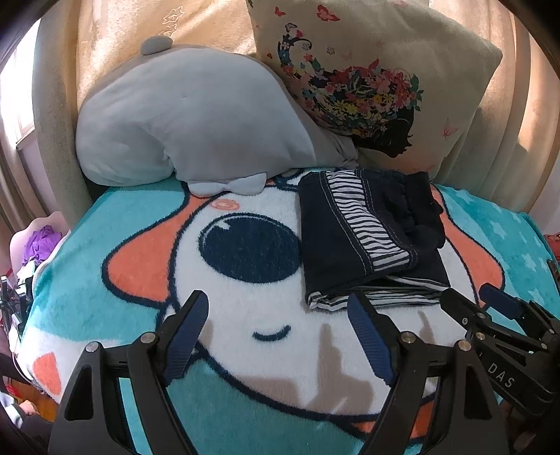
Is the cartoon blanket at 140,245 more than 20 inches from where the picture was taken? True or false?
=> false
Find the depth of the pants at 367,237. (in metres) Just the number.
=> 0.160
